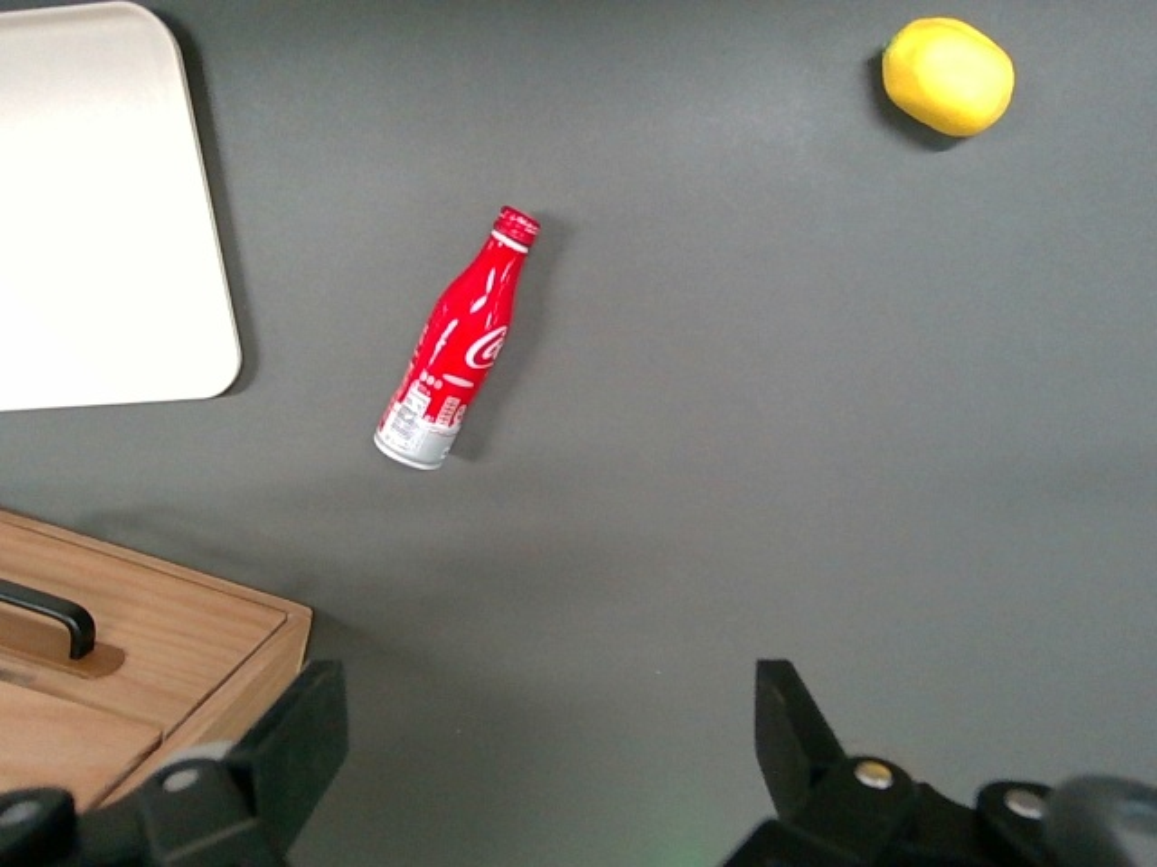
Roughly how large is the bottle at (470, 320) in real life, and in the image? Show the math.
True size ≈ 18.9 cm
Edges: (403, 463), (521, 213)
Size in the image = √((521 - 403)² + (463 - 213)²) = 276 px
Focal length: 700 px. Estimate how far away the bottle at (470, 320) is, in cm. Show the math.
Distance from the camera = focal length · true size / size in the image = 700 · 18.9 / 276 = 47.9 cm
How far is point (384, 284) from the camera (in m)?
0.504
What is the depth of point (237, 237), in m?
0.502
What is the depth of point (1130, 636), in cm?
53.5
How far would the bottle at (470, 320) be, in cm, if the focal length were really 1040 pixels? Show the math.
Distance from the camera = focal length · true size / size in the image = 1040 · 18.9 / 276 = 71.2 cm
